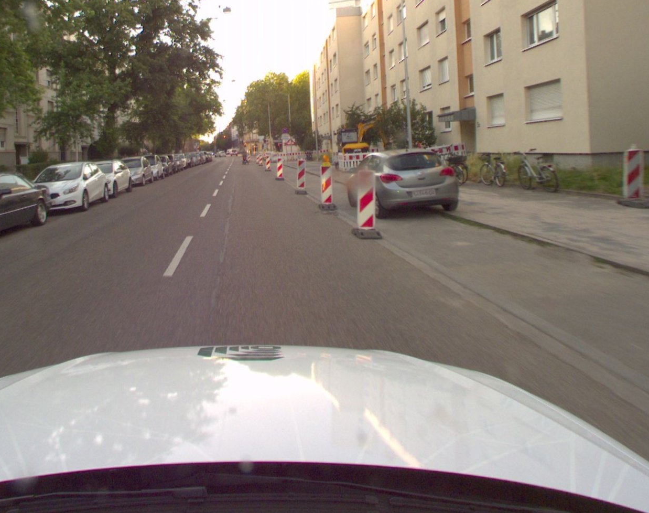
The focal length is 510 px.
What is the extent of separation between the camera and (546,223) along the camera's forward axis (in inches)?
381

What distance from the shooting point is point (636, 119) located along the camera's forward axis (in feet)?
56.3

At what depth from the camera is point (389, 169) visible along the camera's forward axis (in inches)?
448

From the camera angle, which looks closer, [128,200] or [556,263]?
[556,263]

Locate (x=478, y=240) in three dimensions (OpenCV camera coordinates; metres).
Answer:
(2.34, -0.31, 8.73)

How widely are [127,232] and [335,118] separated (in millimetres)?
50279

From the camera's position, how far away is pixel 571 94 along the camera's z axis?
58.3 ft

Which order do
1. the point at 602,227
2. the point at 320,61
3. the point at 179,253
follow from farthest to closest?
the point at 320,61 → the point at 602,227 → the point at 179,253

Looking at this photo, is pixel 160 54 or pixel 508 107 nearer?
pixel 508 107

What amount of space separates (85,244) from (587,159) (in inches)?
623

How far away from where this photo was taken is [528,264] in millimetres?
7174

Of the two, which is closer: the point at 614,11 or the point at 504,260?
the point at 504,260

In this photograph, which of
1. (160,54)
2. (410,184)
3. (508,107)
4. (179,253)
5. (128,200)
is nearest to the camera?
(179,253)

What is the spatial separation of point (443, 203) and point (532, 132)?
1159cm

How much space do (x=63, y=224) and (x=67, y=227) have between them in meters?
0.66

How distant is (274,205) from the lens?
1465 cm

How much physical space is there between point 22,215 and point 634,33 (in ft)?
59.8

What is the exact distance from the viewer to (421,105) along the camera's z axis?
33.8 metres

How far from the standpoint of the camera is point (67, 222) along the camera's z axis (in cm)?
1143

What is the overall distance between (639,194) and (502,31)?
12858 mm

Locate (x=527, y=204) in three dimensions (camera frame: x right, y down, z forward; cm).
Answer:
(439, -124, 1237)

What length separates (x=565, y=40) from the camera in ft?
57.8

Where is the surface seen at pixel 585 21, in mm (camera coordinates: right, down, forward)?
(7989, -7263, 16443)
